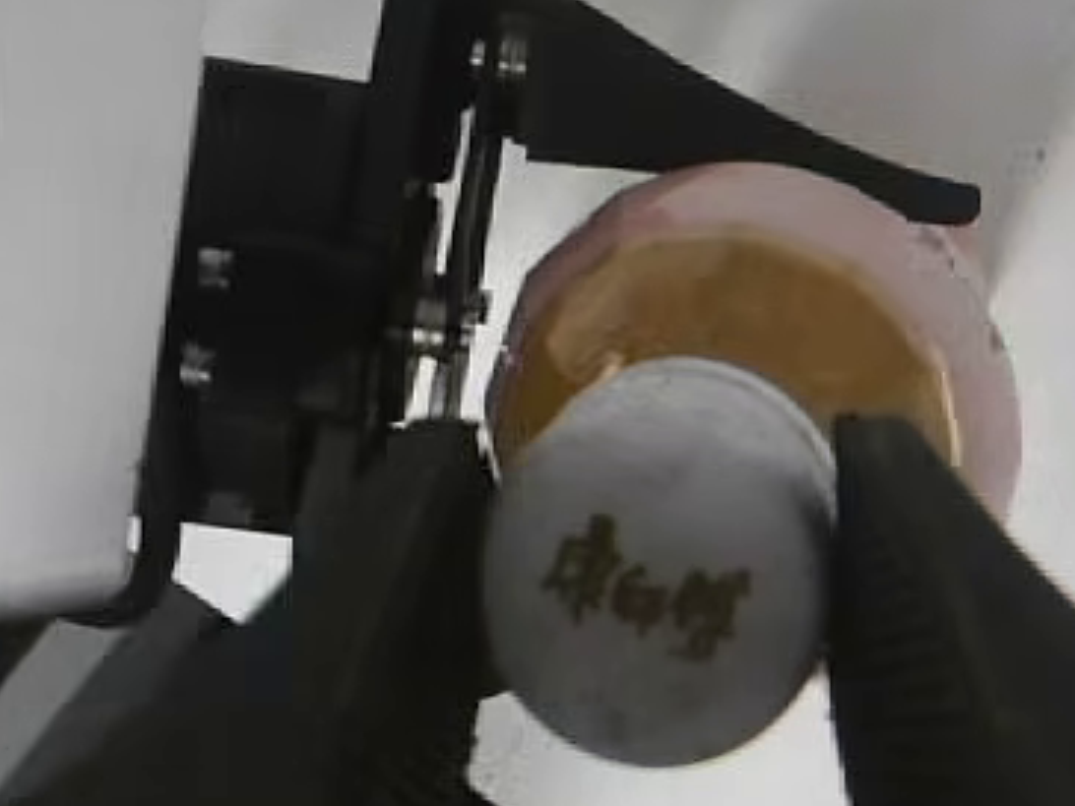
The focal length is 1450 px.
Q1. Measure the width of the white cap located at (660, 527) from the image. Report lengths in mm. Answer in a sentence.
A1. The white cap located at (660, 527) is roughly 23 millimetres across.

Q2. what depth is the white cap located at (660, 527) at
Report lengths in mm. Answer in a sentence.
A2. The z-distance from the camera to the white cap located at (660, 527) is 96 millimetres.

